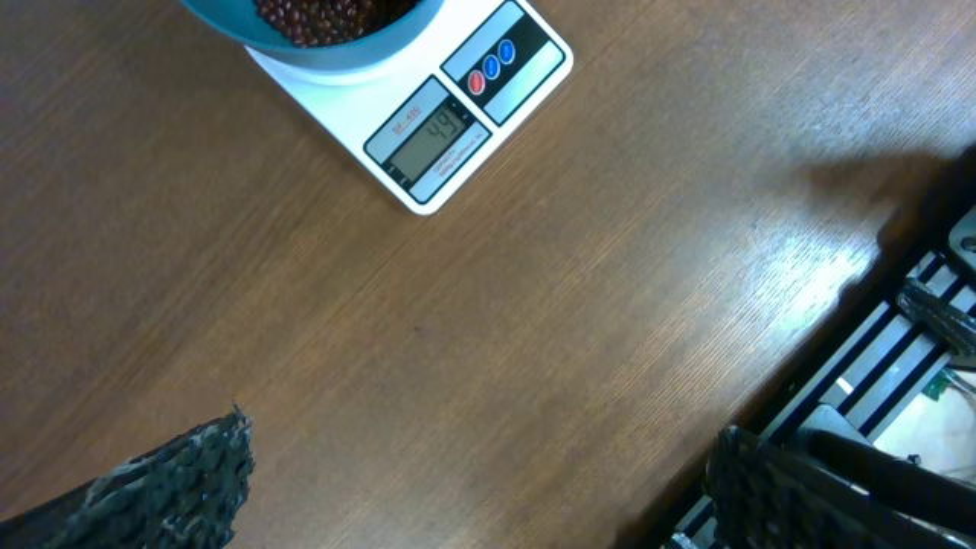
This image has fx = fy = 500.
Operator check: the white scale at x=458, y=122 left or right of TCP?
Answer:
left
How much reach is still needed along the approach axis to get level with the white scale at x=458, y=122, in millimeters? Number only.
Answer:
268
